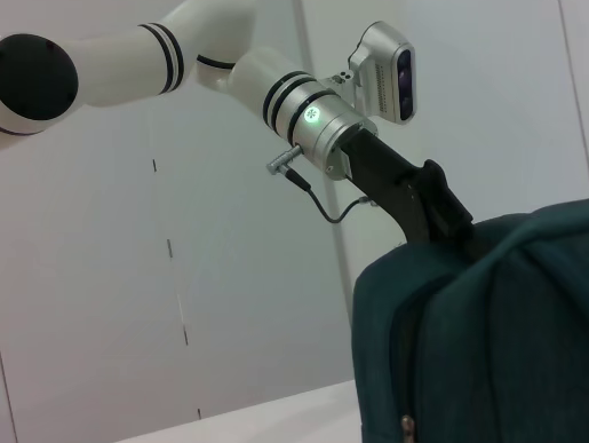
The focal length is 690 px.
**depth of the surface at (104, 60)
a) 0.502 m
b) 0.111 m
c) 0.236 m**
a) 0.502 m

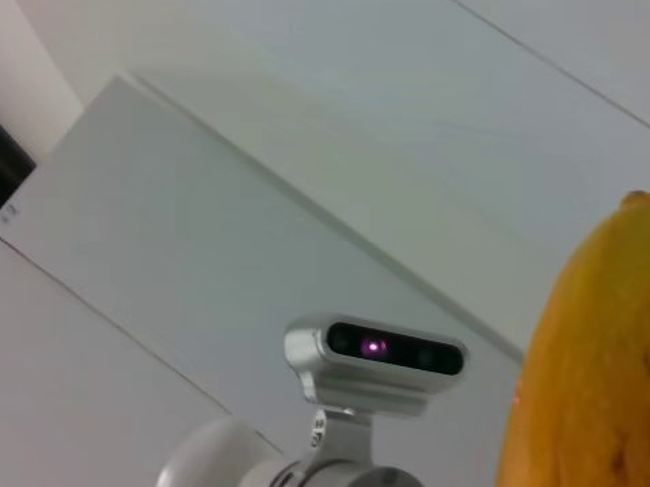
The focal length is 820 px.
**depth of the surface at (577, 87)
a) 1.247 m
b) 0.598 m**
b) 0.598 m

